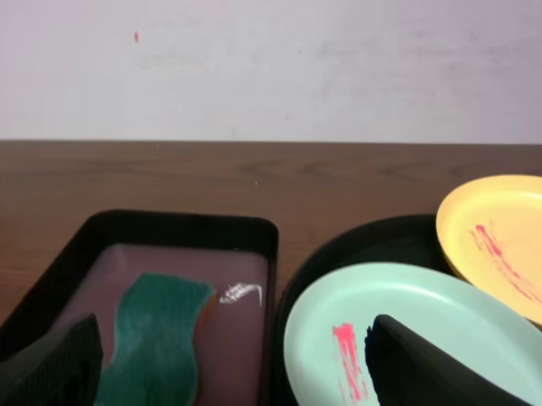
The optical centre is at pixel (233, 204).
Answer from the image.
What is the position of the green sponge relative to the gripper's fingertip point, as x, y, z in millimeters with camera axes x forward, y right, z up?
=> [131, -51, -75]
